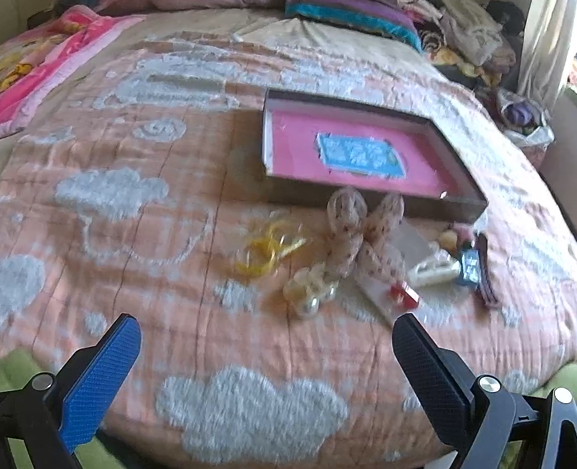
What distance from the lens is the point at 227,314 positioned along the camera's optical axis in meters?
0.253

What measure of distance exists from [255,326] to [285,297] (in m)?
0.038

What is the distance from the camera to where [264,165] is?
1.046 ft

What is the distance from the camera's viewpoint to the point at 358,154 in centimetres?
42.4

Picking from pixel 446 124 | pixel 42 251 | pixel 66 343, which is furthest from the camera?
pixel 446 124

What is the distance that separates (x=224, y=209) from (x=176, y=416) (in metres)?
0.208

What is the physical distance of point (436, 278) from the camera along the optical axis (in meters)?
0.302

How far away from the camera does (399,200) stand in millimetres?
307

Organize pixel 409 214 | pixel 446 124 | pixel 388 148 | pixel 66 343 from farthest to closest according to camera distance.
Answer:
pixel 446 124 → pixel 388 148 → pixel 409 214 → pixel 66 343

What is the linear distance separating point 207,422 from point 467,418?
206 millimetres

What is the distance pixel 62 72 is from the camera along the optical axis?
0.505 metres

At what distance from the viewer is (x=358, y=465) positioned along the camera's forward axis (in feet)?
0.758

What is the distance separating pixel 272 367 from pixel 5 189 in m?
0.403

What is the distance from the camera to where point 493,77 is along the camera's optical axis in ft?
4.727

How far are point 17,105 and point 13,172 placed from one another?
245 mm

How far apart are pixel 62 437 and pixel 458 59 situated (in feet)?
6.696

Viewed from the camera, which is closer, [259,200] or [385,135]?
[259,200]

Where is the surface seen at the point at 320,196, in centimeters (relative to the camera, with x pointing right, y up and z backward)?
(3.5, 4.1, -33.0)

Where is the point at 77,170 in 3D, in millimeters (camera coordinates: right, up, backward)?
(-267, 82, -321)

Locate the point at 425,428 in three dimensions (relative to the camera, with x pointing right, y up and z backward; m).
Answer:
(0.137, -0.186, -0.235)

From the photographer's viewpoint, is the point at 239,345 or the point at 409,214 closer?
the point at 239,345

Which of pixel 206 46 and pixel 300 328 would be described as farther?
pixel 206 46

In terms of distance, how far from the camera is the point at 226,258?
0.930ft
